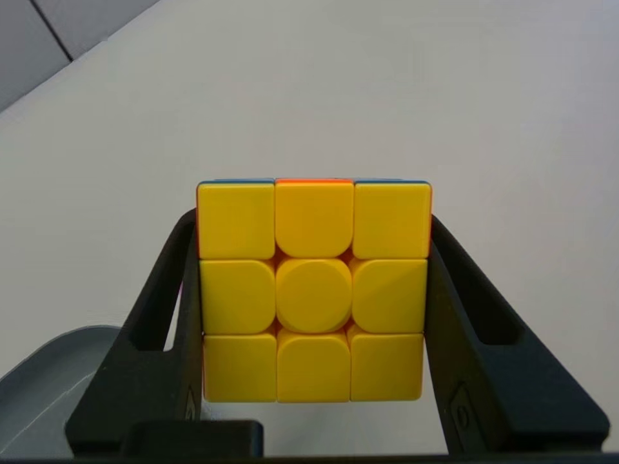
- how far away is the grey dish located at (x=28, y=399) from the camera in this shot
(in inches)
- Estimated at 8 inches.
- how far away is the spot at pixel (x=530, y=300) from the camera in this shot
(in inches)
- Estimated at 9 inches.
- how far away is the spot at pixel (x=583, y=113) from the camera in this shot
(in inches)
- Estimated at 11 inches.
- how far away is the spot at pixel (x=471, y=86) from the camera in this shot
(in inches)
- Estimated at 12 inches.
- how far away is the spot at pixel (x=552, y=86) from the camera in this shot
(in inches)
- Estimated at 12 inches.
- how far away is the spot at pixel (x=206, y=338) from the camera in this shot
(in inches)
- Estimated at 4 inches.
